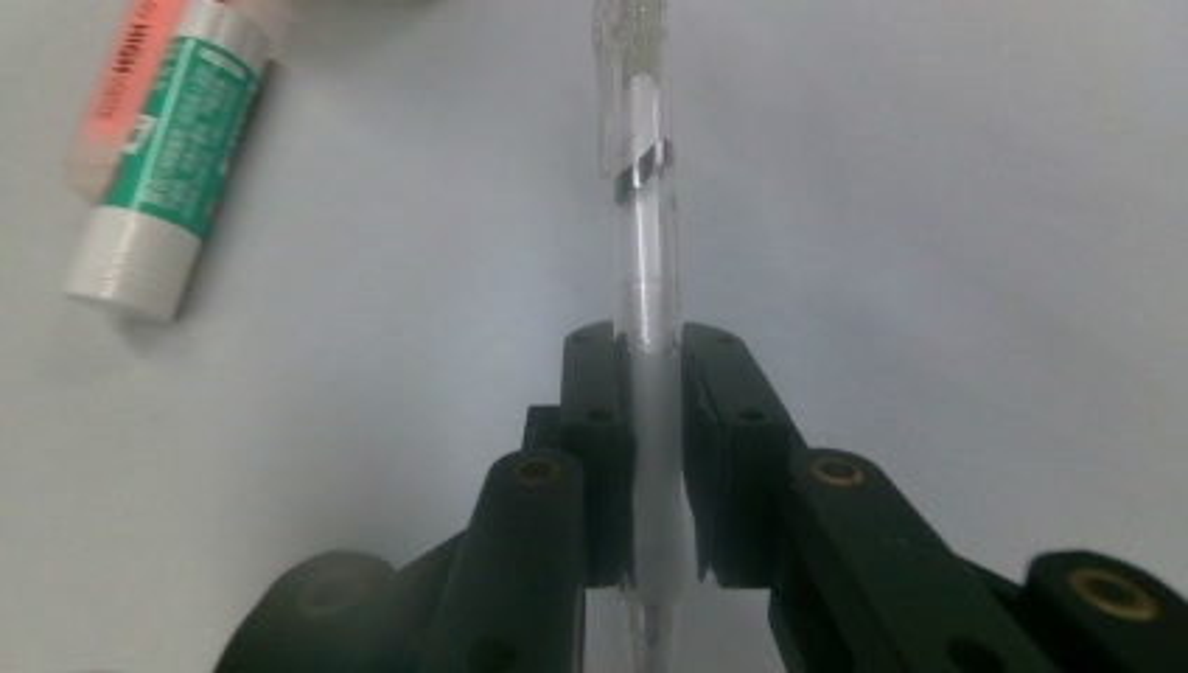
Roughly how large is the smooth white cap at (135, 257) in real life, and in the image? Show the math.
True size ≈ 2.7 cm
Edges: (115, 312), (150, 218)
Size in the image = √((150 - 115)² + (312 - 218)²) = 100 px
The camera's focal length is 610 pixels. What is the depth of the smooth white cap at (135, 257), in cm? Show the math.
Depth = focal length × true size / size in the image = 610 × 2.7 / 100 = 16.5 cm
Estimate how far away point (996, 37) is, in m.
0.176
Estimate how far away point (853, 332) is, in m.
0.158
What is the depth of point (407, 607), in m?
0.055
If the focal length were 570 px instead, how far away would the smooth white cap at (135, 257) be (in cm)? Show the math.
Depth = focal length × true size / size in the image = 570 × 2.7 / 100 = 15.4 cm
